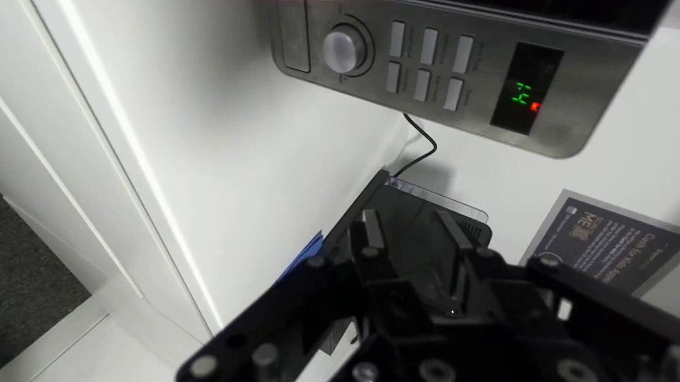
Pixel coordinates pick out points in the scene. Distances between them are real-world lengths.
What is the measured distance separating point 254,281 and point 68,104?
254 mm

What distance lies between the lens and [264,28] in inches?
12.08

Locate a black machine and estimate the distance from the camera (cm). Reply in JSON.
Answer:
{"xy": [407, 204], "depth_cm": 65.8}

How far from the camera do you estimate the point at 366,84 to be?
0.28 metres

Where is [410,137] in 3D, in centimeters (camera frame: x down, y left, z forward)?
(-10.8, -13.4, 76.5)

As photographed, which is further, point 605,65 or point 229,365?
point 605,65

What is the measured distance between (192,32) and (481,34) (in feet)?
0.59

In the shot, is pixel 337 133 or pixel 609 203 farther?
pixel 609 203

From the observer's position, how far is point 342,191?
0.57 meters

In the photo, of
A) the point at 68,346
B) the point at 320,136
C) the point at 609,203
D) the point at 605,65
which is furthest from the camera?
the point at 68,346

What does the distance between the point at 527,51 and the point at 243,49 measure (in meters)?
0.20

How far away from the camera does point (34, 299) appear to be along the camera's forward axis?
3.604 ft

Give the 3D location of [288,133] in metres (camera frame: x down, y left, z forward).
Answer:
(-0.059, 0.055, 0.391)

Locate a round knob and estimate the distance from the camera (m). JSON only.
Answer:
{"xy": [343, 49], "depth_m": 0.259}

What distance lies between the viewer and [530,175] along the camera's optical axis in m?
0.77

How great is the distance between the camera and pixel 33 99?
301mm

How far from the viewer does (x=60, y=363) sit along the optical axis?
0.98 m

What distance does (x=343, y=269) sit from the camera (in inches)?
5.00

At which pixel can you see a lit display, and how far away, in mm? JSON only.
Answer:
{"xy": [528, 87], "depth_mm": 221}

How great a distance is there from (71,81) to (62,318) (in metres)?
1.26
